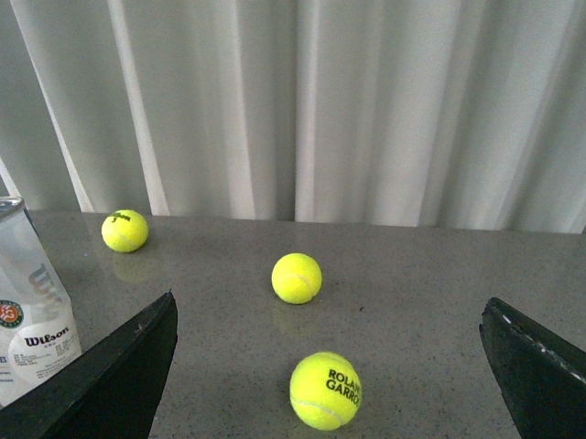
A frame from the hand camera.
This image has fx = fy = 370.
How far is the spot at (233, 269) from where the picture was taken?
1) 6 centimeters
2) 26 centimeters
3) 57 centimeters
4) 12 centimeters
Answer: 3) 57 centimeters
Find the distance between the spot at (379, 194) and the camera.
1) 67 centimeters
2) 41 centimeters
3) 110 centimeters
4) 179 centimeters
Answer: 1) 67 centimeters
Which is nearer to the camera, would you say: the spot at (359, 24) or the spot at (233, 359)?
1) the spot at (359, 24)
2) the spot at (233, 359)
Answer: 2) the spot at (233, 359)
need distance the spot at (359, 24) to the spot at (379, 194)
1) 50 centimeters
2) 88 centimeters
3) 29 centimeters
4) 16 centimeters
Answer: 3) 29 centimeters
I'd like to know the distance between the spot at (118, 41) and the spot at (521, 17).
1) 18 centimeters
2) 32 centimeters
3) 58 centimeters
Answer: 3) 58 centimeters
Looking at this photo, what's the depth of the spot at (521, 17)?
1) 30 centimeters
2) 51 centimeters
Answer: 2) 51 centimeters
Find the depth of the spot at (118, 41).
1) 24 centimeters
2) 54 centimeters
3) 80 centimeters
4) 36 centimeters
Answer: 2) 54 centimeters
